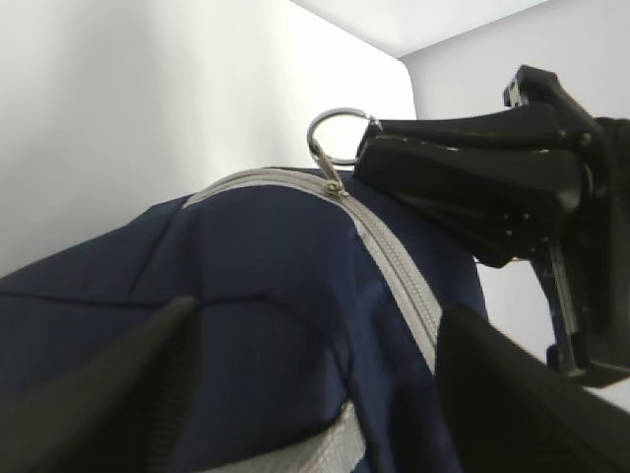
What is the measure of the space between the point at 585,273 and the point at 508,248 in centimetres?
2.6

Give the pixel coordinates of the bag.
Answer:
[246, 295]

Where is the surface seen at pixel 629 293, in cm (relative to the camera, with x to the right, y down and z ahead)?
(10.0, 2.3, 15.5)

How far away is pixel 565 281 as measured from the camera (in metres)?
0.168

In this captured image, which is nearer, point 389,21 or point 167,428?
point 167,428

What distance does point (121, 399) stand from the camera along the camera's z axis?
73 mm

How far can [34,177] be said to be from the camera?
279 mm

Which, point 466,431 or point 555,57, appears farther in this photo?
point 555,57

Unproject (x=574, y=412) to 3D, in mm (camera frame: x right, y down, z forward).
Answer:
(39, 29, 74)

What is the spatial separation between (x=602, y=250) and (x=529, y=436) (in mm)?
109

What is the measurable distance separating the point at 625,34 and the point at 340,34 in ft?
1.199

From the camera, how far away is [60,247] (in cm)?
28.5

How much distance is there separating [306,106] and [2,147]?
0.317 meters

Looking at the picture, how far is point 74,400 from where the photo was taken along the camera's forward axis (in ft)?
0.234

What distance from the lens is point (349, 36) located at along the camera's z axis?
2.101 feet

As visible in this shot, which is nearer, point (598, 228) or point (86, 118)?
point (598, 228)

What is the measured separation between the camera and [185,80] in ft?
1.270

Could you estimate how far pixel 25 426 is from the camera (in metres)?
0.063
